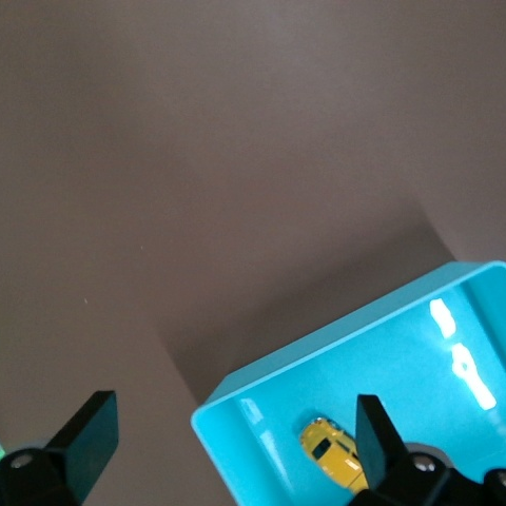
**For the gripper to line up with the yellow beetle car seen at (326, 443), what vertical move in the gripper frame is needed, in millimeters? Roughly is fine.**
Down: 178 mm

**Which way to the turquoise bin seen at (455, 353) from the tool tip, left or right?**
Right

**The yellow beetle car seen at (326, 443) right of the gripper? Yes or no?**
Yes

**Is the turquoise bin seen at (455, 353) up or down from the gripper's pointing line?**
Down

